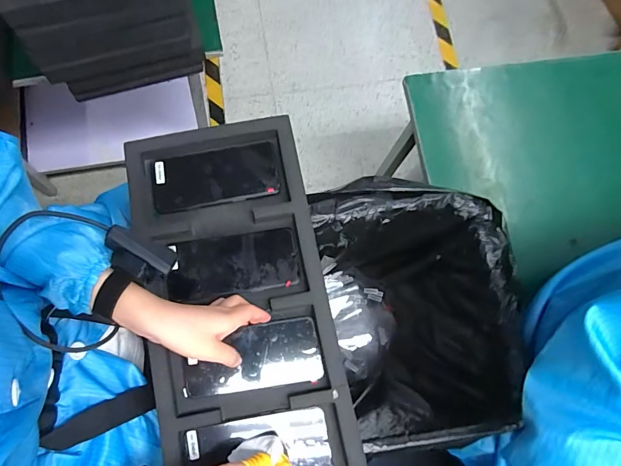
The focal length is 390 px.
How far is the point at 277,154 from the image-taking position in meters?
0.530

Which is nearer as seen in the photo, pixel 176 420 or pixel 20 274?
pixel 20 274

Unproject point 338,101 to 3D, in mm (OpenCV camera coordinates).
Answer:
(73, -392, 1261)

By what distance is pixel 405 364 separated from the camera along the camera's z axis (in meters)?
0.780

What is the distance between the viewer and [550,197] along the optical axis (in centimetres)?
82.7

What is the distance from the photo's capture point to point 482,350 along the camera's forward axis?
0.566 m

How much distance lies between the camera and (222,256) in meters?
0.480

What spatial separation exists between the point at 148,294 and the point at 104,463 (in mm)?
198

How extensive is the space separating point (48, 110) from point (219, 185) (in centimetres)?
79.1

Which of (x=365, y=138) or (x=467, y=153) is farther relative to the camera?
(x=365, y=138)

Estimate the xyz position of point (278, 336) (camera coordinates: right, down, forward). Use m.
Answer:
(-0.040, 0.125, 0.463)

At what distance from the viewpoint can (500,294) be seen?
1.760 ft

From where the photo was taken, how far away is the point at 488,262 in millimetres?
553

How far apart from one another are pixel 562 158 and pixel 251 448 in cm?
73.5

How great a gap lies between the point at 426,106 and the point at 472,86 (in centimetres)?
9.5

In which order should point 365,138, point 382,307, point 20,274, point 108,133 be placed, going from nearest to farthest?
point 20,274 < point 382,307 < point 108,133 < point 365,138

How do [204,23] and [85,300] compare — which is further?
[204,23]

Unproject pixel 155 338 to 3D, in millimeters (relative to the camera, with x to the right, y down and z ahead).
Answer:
(-151, 103, 355)

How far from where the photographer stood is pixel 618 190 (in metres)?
0.783

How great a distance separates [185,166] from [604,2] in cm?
153.8

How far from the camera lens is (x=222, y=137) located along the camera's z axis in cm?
52.4

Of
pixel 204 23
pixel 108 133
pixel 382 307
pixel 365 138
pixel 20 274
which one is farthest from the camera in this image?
pixel 365 138

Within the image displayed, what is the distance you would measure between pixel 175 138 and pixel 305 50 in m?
0.947
